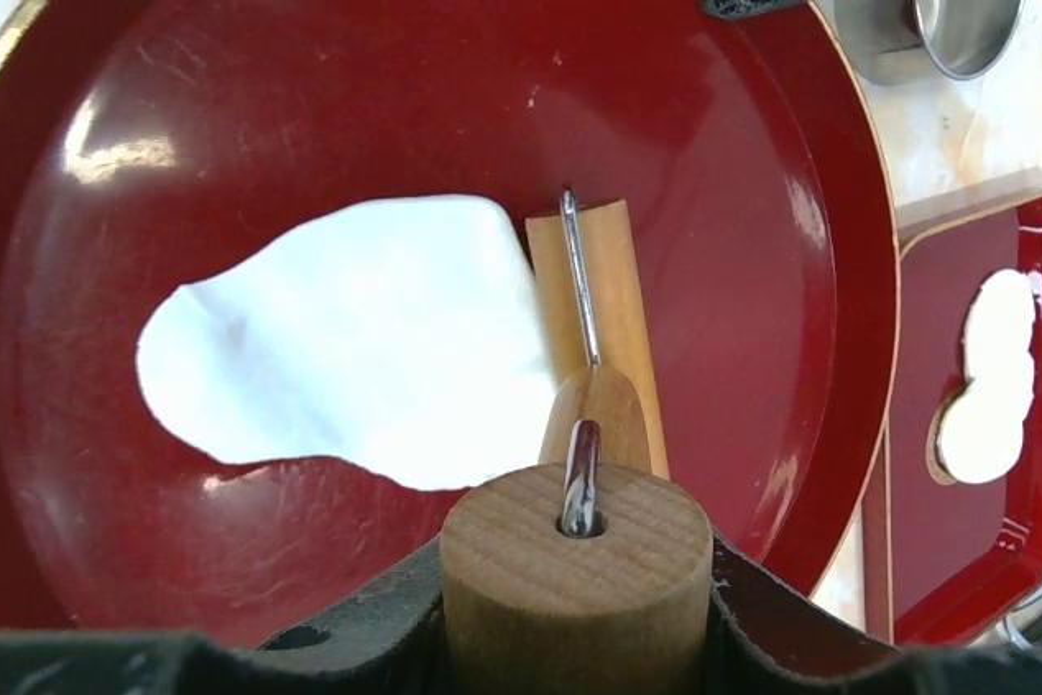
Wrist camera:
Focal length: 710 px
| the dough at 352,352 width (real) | 0.069 m |
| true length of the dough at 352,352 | 0.108 m |
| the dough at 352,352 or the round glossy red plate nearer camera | The round glossy red plate |
